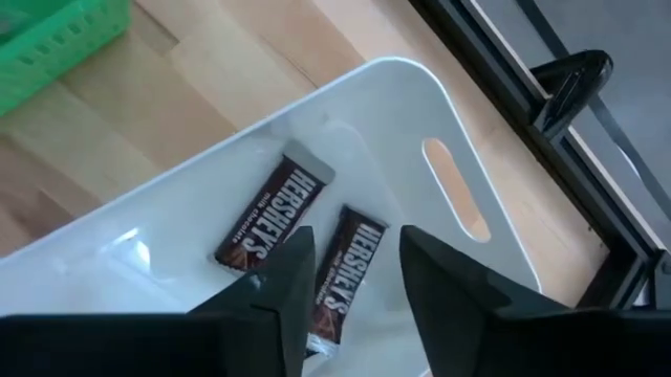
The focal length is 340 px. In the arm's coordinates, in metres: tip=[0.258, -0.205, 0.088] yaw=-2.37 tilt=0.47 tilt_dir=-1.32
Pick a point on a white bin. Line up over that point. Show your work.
White bin: pixel (124, 263)
Where the gripper would land: (314, 226)
Offset right in the picture ≈ -0.097 m
Offset up in the picture ≈ -0.018 m
Picture right, in the arm's axes = (cos(yaw), sin(yaw)) = (cos(-2.37), sin(-2.37)) = (-0.717, -0.697)
Picture up, in the arm's axes = (-sin(yaw), cos(yaw)) = (0.697, -0.717)
Move = offset right · picture right + offset up · picture up = -0.097 · (-0.717, -0.697) + (-0.018) · (0.697, -0.717) = (0.057, 0.081) m
Target = tip + move = (0.258, -0.205) + (0.057, 0.081) = (0.315, -0.124) m
Distance to move = √(0.057² + 0.081²) = 0.099 m
Already lined up (within 0.02 m)? 0.099 ≥ 0.02, so no
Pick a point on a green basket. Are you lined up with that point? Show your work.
Green basket: pixel (61, 29)
Where the gripper would land: (314, 226)
Offset right in the picture ≈ -0.103 m
Offset up in the picture ≈ 0.075 m
Picture right, in the arm's axes = (cos(yaw), sin(yaw)) = (cos(-2.37), sin(-2.37)) = (-0.717, -0.697)
Picture up, in the arm's axes = (-sin(yaw), cos(yaw)) = (0.697, -0.717)
Move = offset right · picture right + offset up · picture up = -0.103 · (-0.717, -0.697) + 0.075 · (0.697, -0.717) = (0.126, 0.018) m
Target = tip + move = (0.258, -0.205) + (0.126, 0.018) = (0.384, -0.187) m
Distance to move = √(0.126² + 0.018²) = 0.127 m
Lined up (within 0.02 m)? 0.127 ≥ 0.02, so no
